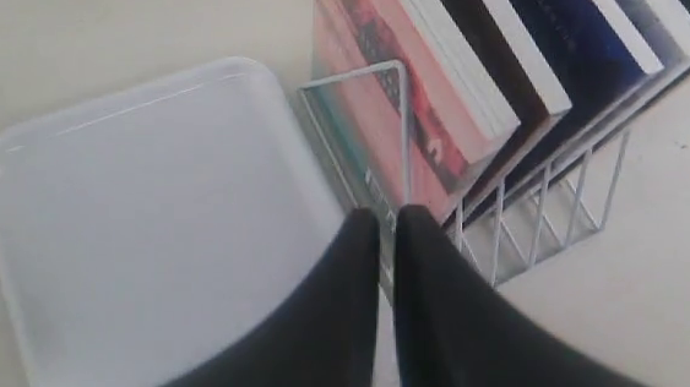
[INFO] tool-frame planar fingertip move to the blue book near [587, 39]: Right: 9 centimetres, then up: 1 centimetre.
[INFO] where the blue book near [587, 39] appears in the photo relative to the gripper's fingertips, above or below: Above.
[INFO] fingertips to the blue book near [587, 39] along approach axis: 17 centimetres.
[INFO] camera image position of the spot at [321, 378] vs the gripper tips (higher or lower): Lower.
